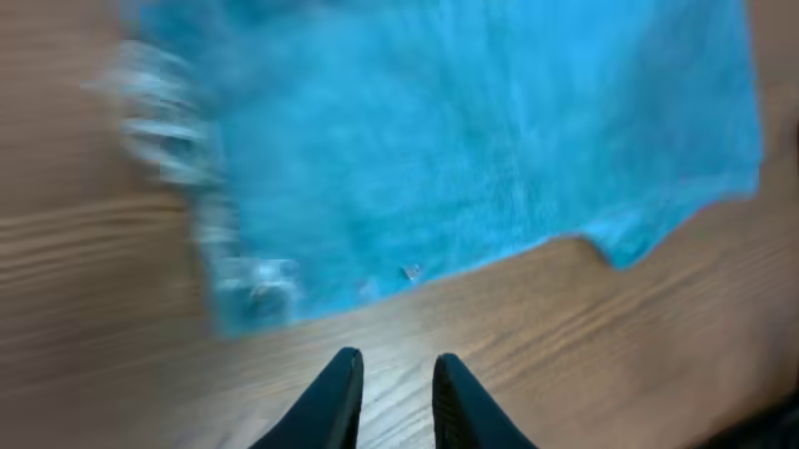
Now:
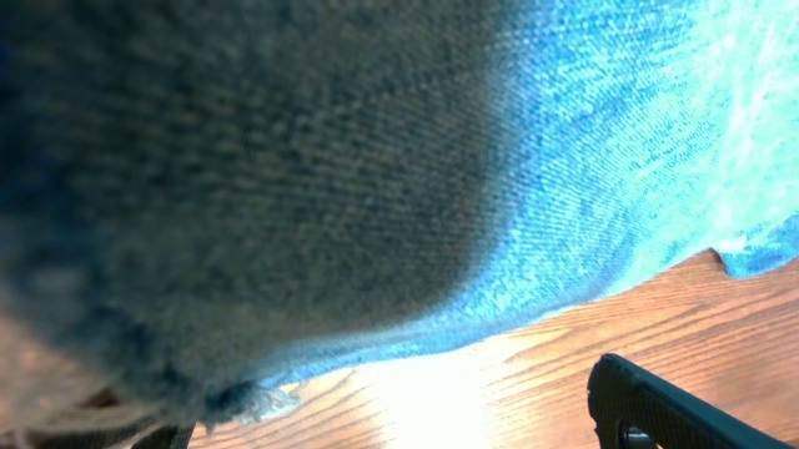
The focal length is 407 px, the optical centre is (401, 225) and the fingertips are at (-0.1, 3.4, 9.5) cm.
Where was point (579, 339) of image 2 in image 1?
[507, 344]
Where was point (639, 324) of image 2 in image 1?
[553, 325]
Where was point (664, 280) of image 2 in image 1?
[562, 282]
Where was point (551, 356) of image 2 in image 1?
[487, 362]
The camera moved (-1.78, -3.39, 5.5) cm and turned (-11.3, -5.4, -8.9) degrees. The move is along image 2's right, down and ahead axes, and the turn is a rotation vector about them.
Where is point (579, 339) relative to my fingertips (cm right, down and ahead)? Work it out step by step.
In image 1: (507, 344)
Lens distortion: small
Without the rotation = (507, 344) rotated by (11.3, 5.4, 8.9) degrees = (530, 280)
Parallax in y = 280 − 339 = -59 px
Pixels from centre = 280 − 225 = 55 px
Depth = (focal length × move down − pixels from centre × move ahead) / parallax = (407 × (-3.39) − 55 × 5.5) / (-59) = (-1379.73 − 302.5) / (-59) = -1682.23 / (-59) = 28.5 cm
Right of the camera ≈ 12.6 cm
Down from the camera ≈ 8.1 cm
From the fingertips = (right, down, depth) − fingertips = (12.6, 8.1, 28.5) − (-0.1, 3.4, 9.5) = (12.7, 4.7, 19.0) cm
Between the fingers? no
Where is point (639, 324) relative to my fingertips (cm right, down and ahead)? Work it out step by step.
In image 1: (553, 325)
Lens distortion: small
Without the rotation = (553, 325) rotated by (11.3, 5.4, 8.9) degrees = (581, 270)
Parallax in x = 581 − 639 = -58 px
Pixels from centre = 581 − 401 = 180 px
Depth = (focal length × move right − pixels from centre × move ahead) / parallax = (407 × (-1.78) − 180 × 5.5) / (-58) = (-724.46 − 990) / (-58) = -1714.46 / (-58) = 29.6 cm
Right of the camera ≈ 17.6 cm
Down from the camera ≈ 7.3 cm
From the fingertips = (right, down, depth) − fingertips = (17.6, 7.3, 29.6) − (-0.1, 3.4, 9.5) = (17.7, 3.9, 20.1) cm
Between the fingers? no
